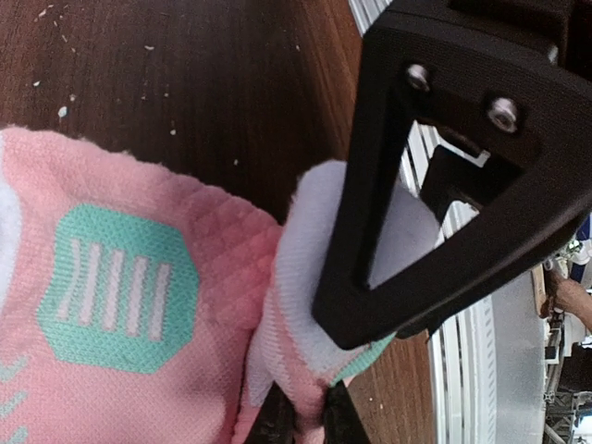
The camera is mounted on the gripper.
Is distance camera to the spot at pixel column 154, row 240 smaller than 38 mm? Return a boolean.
False

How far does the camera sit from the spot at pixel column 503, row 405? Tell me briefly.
About 277 mm from the camera.

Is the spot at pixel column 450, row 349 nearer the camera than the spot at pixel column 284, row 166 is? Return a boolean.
False

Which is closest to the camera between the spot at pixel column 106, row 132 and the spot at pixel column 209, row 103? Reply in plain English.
The spot at pixel column 106, row 132, by the look of it.

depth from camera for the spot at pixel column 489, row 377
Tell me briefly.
Estimated at 249 mm.

